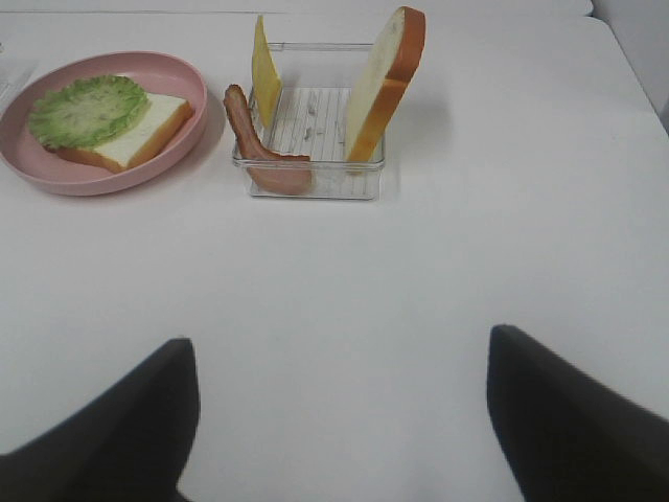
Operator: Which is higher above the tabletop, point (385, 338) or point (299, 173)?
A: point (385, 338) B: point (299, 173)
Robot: B: point (299, 173)
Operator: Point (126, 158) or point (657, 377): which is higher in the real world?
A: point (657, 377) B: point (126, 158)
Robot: B: point (126, 158)
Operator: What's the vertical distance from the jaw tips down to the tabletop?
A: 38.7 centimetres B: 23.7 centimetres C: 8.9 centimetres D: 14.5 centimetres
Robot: B: 23.7 centimetres
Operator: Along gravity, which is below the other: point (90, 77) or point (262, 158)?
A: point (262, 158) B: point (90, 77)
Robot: B: point (90, 77)
